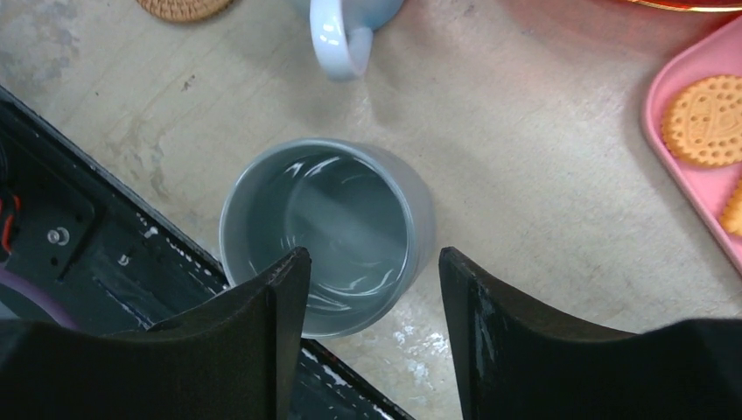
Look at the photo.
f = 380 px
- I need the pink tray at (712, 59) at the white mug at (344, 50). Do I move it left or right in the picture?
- left
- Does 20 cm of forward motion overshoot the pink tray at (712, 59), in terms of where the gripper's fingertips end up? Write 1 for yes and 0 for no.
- 1
